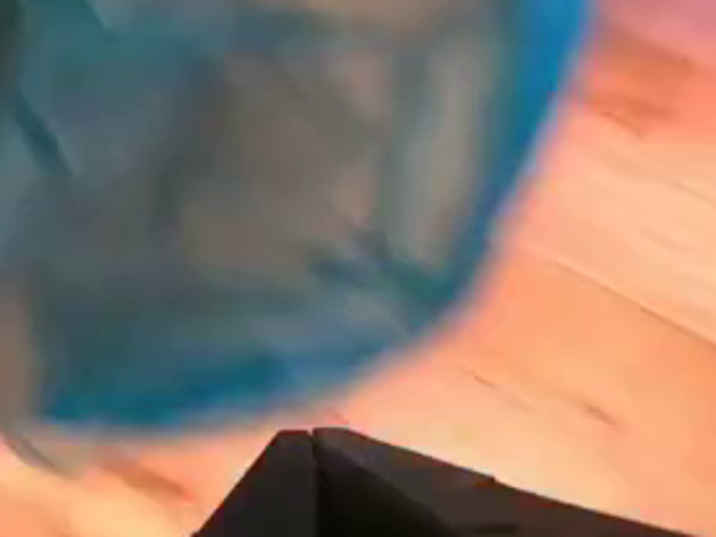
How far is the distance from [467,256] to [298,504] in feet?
0.804

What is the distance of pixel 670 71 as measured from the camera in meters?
0.314

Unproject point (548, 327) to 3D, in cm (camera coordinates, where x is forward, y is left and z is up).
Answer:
(31.9, -6.7, -2.2)

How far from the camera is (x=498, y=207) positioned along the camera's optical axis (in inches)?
12.53

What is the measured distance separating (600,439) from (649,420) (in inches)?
0.71

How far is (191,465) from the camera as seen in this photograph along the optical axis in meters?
0.332

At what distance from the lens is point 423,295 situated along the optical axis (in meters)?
0.320

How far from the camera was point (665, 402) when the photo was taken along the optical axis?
318mm

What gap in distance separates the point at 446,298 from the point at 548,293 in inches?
1.41

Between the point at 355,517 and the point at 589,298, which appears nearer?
the point at 355,517

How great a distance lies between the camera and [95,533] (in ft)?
1.095

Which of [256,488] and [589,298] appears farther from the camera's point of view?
[589,298]

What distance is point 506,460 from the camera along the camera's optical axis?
321 millimetres

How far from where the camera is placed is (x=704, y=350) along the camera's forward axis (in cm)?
31.7

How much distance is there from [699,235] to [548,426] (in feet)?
0.276

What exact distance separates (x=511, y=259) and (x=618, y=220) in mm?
38

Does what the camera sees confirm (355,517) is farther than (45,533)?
No

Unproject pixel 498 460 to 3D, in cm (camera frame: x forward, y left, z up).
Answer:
(32.2, -5.1, -7.1)

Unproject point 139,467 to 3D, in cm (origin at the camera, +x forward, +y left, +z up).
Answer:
(33.2, 8.9, -8.1)

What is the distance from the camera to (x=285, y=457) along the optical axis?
0.313 feet

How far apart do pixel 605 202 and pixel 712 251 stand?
1.56 inches
